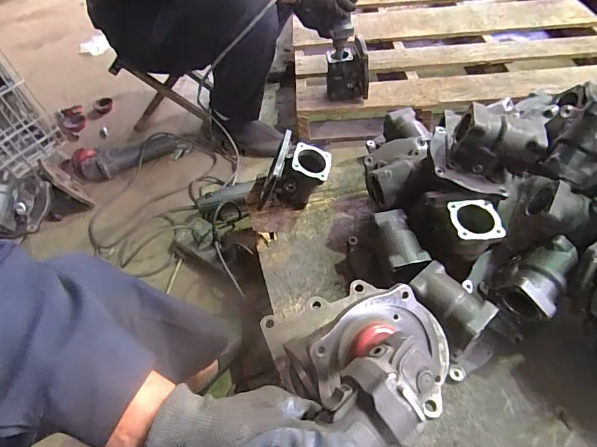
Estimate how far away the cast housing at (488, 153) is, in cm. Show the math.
Endpoints: (428, 146), (548, 145)
Physical size ≈ 20.9 cm
Size in the image = sqrt((548 - 428)^2 + (146 - 145)^2) = 120 px
Focal length ≈ 390 px
Distance from the camera = focal length * physical size / size in the image = 390 * 20.9 / 120 = 67.9 cm
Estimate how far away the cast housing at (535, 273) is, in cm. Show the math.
Endpoints: (559, 235), (524, 318)
Physical size ≈ 14.6 cm
Size in the image = sqrt((559 - 524)^2 + (318 - 235)^2) = 90 px
Distance from the camera = focal length * physical size / size in the image = 390 * 14.6 / 90 = 63.3 cm
